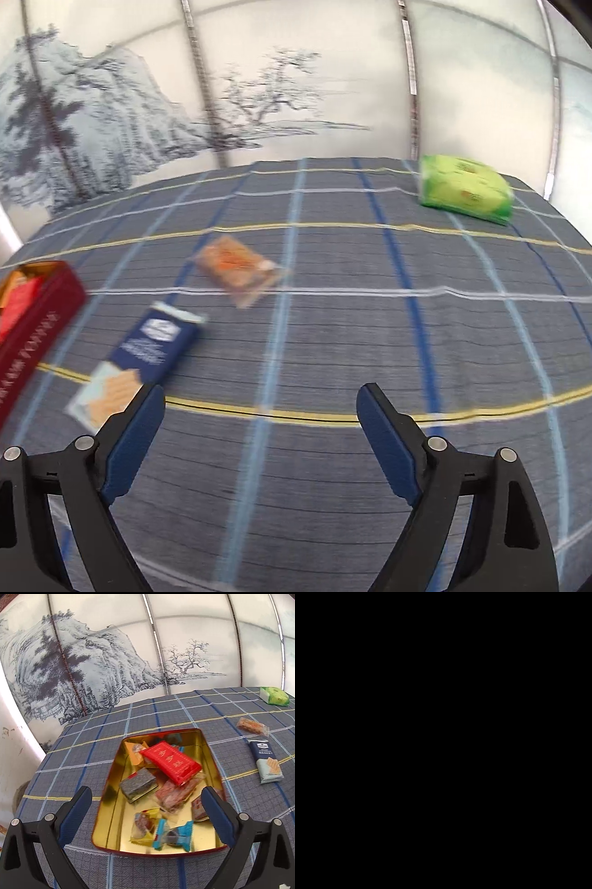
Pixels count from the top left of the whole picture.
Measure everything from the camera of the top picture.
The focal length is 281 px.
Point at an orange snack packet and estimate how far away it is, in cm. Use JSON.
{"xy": [238, 267], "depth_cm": 24.3}
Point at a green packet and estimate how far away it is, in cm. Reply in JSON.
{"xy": [466, 189], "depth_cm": 25.7}
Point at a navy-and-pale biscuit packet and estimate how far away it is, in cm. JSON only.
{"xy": [142, 360], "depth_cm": 18.5}
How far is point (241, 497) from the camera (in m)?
0.125
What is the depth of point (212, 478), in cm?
13.5
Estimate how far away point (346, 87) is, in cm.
46.6
